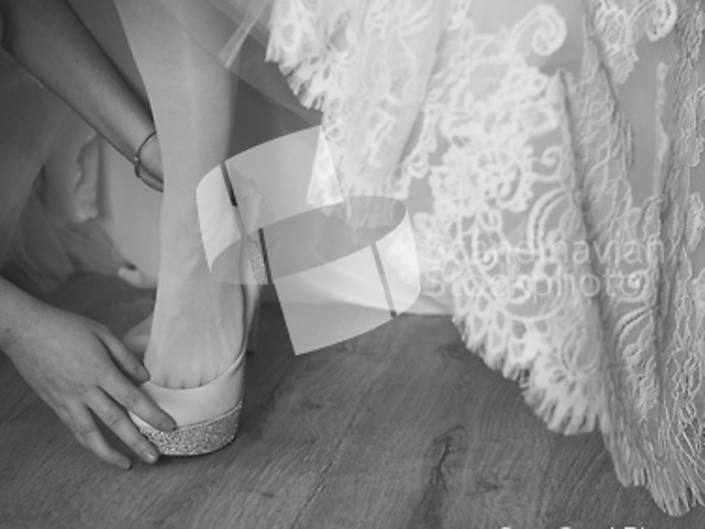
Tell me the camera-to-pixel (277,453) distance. 118.8 cm.
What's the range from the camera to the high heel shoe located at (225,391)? 117.9 cm.
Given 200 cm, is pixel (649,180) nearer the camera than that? Yes.
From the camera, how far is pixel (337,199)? 111.6 cm.
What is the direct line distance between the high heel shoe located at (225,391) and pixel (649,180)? 35.7 cm.
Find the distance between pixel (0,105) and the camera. 144.6 cm.
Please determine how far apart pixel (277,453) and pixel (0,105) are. 48.0 cm.
